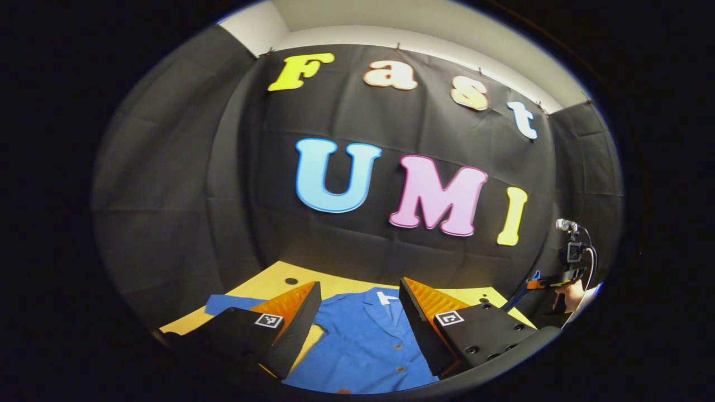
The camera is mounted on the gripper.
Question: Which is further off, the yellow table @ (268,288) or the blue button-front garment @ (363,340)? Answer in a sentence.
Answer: The yellow table is further away.

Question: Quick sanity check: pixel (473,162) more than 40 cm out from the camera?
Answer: yes

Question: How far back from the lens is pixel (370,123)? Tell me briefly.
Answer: Approximately 64.9 cm.

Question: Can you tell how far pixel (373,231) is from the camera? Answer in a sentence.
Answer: The depth is 70.6 cm.

